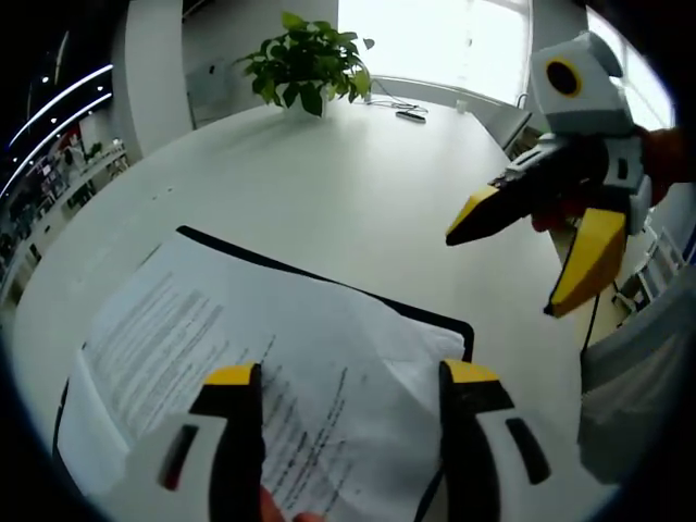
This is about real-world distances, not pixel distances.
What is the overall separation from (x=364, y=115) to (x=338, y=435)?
0.78 meters

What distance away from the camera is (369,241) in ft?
0.68

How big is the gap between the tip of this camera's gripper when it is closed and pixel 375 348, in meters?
0.02

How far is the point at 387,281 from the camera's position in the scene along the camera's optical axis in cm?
17.6

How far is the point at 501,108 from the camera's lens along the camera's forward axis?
53.51 inches

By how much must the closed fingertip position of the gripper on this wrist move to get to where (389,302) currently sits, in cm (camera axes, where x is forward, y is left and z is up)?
(4.6, -2.5, 2.9)

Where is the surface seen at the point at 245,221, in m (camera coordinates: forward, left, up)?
(0.226, 0.113, 0.043)

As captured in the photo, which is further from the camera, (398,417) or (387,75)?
(387,75)

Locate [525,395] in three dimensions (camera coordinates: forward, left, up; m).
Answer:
(0.104, -0.124, -0.095)

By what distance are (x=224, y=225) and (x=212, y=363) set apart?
157 mm

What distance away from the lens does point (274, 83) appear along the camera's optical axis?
0.44 metres

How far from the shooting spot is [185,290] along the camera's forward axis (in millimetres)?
151

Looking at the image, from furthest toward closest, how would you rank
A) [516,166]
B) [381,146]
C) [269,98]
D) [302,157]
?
[269,98]
[381,146]
[302,157]
[516,166]

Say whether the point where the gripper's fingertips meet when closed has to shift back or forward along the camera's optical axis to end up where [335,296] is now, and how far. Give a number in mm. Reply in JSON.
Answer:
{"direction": "forward", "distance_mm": 36}

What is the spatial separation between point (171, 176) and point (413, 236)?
18.73 inches

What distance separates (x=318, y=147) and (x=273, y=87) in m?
0.29

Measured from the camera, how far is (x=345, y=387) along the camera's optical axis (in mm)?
109

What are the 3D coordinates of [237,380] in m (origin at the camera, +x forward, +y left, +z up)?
(0.082, 0.049, -0.052)

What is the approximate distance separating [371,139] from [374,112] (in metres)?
0.39

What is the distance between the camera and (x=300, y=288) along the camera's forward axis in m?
0.16

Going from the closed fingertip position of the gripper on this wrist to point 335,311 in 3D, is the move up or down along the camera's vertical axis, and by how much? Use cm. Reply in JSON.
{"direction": "up", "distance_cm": 2.7}

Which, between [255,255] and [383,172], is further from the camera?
[383,172]

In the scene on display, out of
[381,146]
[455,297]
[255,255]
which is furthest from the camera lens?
[381,146]

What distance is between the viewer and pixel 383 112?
710 millimetres

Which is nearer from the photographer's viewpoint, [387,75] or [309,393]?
[309,393]

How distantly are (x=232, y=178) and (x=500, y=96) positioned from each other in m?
2.28

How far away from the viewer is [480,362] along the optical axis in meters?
0.13
